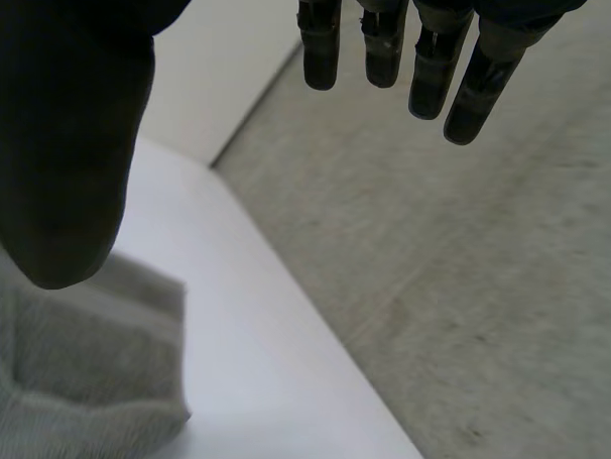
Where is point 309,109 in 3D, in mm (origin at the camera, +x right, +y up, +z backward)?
(8, 255, -846)

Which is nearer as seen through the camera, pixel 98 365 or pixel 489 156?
pixel 98 365

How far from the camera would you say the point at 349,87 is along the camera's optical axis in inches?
31.19

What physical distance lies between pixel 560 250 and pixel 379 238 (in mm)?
258

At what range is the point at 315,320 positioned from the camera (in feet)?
2.16

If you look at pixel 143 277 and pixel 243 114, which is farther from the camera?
pixel 243 114

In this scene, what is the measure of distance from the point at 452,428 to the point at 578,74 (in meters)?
0.51

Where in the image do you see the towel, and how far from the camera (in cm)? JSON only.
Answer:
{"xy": [76, 394], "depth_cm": 27.1}

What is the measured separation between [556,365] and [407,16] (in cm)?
63.4

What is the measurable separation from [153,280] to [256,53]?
603 mm

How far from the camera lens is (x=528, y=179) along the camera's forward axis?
54.5 cm

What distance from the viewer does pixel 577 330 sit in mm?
467

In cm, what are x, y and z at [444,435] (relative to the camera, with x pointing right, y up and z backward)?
(18.5, -27.4, -52.5)

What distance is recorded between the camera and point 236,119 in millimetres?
938

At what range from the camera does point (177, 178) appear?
0.75m

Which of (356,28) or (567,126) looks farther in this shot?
(356,28)

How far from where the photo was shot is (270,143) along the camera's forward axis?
89.5 centimetres

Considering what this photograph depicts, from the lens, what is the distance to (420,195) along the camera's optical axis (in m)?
0.64
